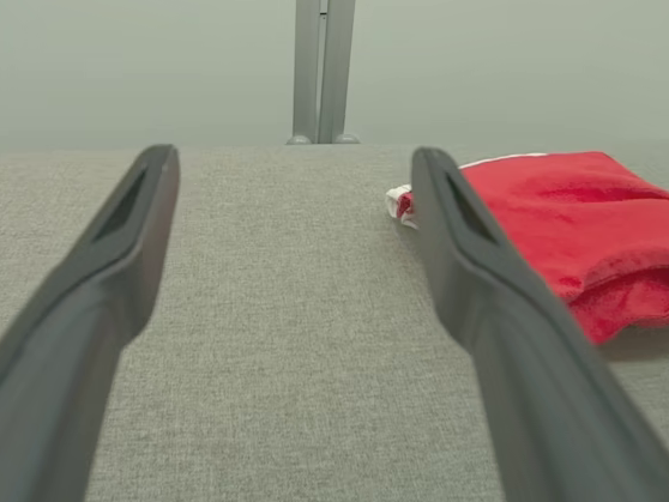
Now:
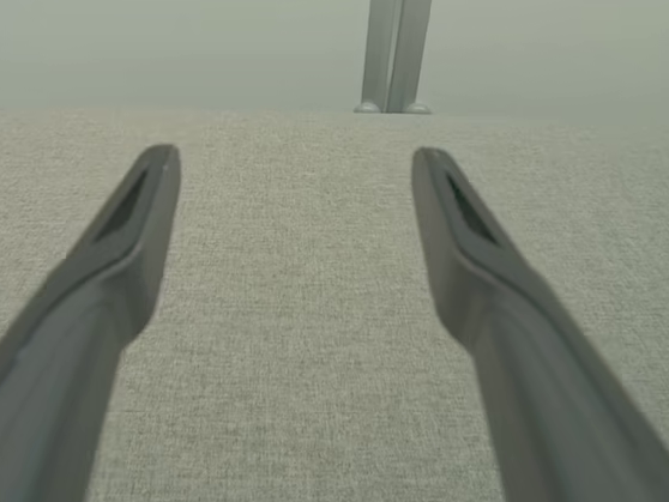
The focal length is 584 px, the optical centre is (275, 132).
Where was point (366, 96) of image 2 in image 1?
[297, 130]
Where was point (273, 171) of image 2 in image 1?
[194, 203]
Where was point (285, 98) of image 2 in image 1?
[219, 136]
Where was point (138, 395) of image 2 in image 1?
hidden
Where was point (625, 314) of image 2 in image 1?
hidden
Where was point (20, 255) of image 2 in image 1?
out of view
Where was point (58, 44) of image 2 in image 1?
out of view
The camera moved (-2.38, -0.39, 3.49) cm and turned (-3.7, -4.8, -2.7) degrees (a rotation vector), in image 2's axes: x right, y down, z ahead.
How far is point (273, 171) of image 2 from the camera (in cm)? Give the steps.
Same point in image 1: (194, 203)
Lens distortion: small
With the camera's turn undone = (194, 203) rotated by (3.7, 4.8, 2.7) degrees = (241, 162)
Parallax in x = 241 - 273 = -32 px
Pixels from centre = 241 - 275 = -34 px
Depth = (focal length × move right - pixels from centre × move ahead) / parallax = (584 × (-2.38) - (-34) × 3.49) / (-32) = (-1389.92 - (-118.66)) / (-32) = -1271.26 / (-32) = 39.7 cm
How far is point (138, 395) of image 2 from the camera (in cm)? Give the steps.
Same point in image 1: hidden, so can't triangulate
Estimated depth ≈ 24.0 cm
